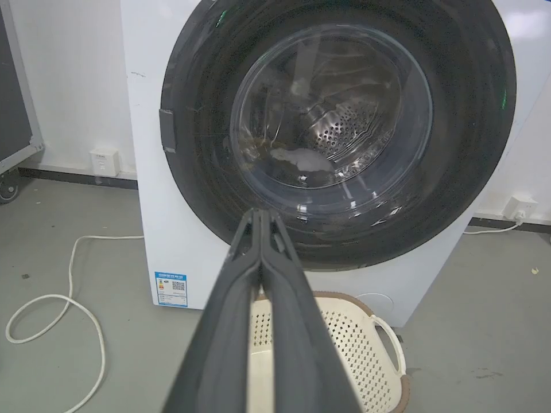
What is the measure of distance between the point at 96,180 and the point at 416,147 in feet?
3.775

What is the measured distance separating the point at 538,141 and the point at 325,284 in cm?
102.5

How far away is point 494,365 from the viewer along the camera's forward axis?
26.83 inches

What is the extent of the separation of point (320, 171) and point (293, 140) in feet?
0.249

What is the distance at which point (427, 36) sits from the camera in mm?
336

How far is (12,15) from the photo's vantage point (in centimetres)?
77.1

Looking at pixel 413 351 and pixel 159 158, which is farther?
pixel 413 351

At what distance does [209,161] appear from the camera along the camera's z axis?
43.2cm

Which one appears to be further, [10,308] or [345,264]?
[10,308]

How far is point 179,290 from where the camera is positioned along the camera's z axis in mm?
623

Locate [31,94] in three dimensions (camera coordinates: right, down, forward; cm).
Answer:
(-85.7, -39.4, 91.1)

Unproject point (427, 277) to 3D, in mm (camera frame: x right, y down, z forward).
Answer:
(321, 152, 605)

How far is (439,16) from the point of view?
12.41 inches

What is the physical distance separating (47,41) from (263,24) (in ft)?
2.997

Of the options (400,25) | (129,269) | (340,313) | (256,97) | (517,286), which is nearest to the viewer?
(400,25)

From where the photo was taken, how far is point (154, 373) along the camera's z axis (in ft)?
1.824

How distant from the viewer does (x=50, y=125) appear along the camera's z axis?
0.976 m

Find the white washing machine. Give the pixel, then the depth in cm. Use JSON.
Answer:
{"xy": [151, 241], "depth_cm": 54.5}
